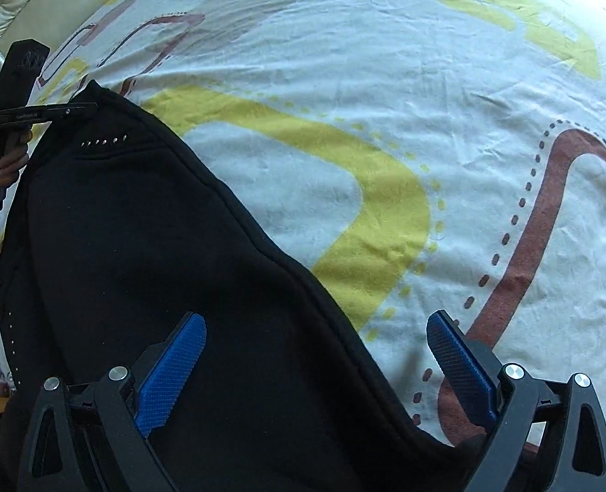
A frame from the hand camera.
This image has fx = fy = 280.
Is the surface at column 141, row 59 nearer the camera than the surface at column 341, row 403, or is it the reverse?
surface at column 341, row 403
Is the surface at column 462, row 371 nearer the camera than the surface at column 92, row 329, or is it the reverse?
surface at column 462, row 371
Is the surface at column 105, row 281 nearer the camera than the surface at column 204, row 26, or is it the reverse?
surface at column 105, row 281
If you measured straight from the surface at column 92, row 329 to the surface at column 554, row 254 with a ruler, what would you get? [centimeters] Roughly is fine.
27
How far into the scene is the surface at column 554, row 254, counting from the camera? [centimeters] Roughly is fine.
10
